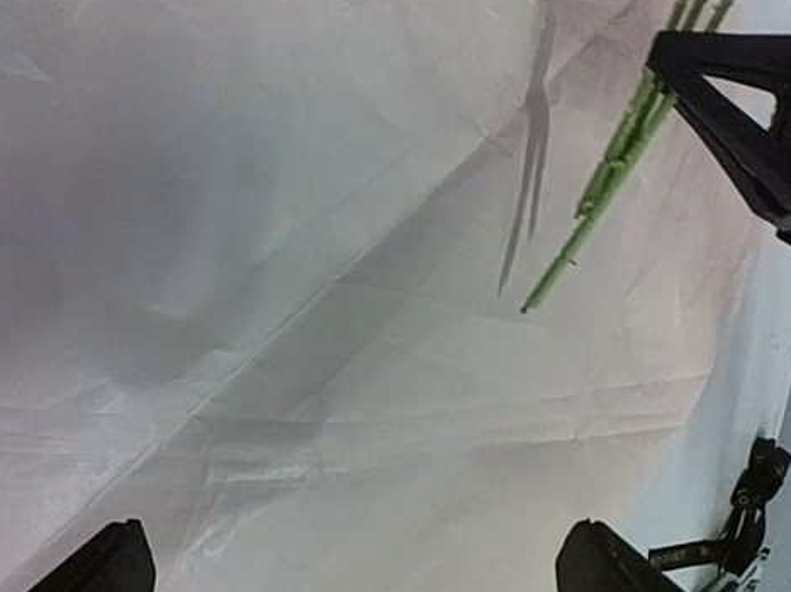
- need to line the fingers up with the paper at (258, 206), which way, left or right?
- left
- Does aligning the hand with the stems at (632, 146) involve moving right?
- yes
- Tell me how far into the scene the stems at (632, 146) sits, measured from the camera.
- 20 cm
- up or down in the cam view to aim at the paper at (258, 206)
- up
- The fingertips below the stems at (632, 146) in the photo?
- yes
